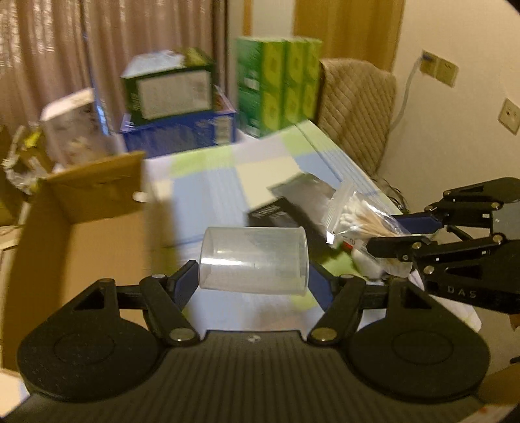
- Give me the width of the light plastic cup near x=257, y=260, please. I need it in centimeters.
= 4.3
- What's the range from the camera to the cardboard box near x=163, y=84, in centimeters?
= 44.2
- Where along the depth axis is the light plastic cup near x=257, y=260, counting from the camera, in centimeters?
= 13.2
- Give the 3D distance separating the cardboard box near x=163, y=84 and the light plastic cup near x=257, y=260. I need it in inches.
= 18.3
